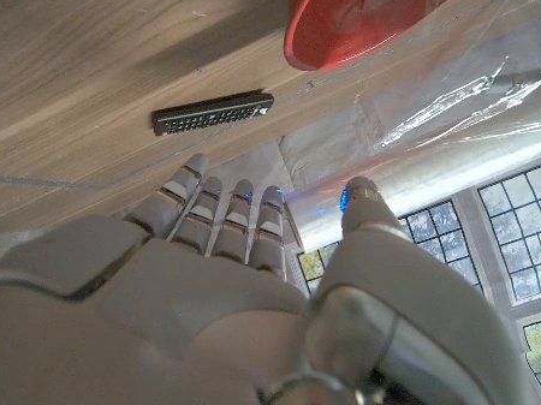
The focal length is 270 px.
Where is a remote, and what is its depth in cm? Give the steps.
Pixel: (213, 114)
Edges: (151, 125), (273, 100)
Size in pixels = √((273 - 151)² + (125 - 100)²) = 125 px
Real size ≈ 16.8 cm
Distance = focal length × real size / size in pixels = 270 × 16.8 / 125 = 36.3 cm
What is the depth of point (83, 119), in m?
0.275
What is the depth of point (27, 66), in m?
0.188
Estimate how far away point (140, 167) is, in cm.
48.7
